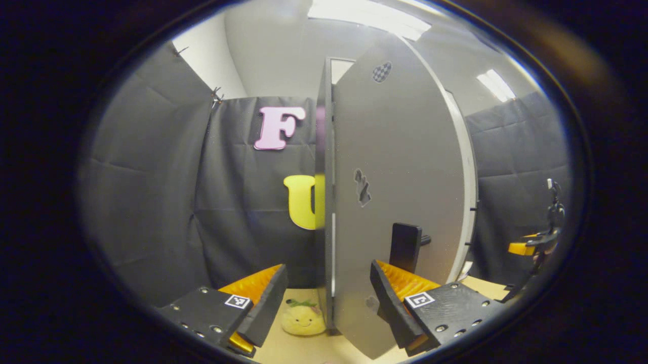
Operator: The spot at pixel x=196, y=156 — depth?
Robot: 73.8 centimetres
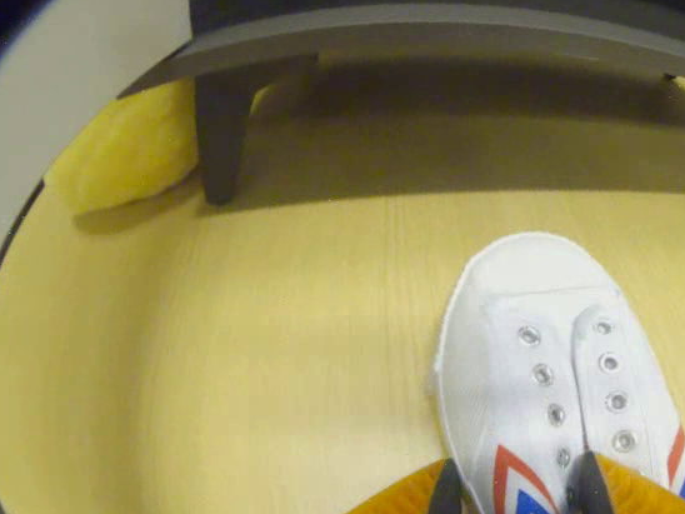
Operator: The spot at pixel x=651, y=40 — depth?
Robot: 12.4 centimetres
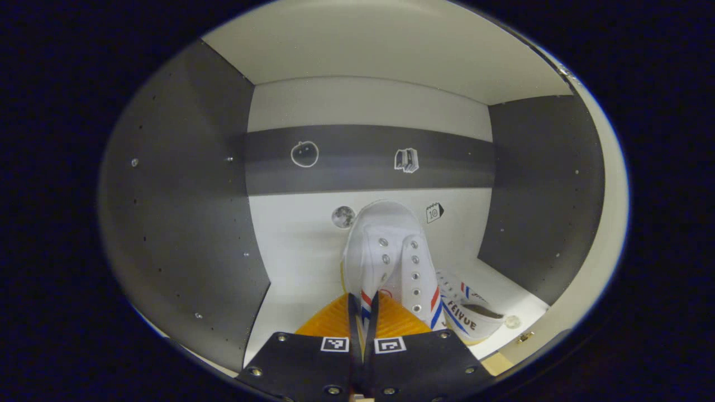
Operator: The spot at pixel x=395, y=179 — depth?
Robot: 24.1 centimetres
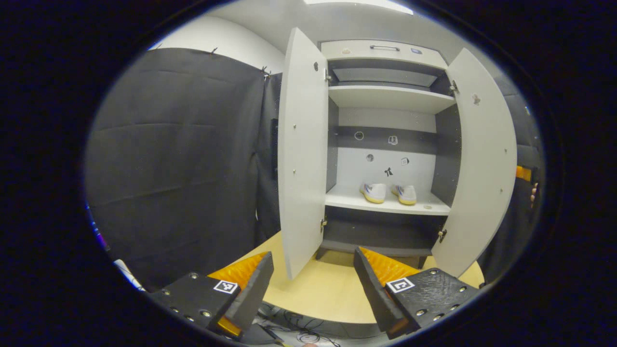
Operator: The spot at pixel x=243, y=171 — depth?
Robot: 112.9 centimetres
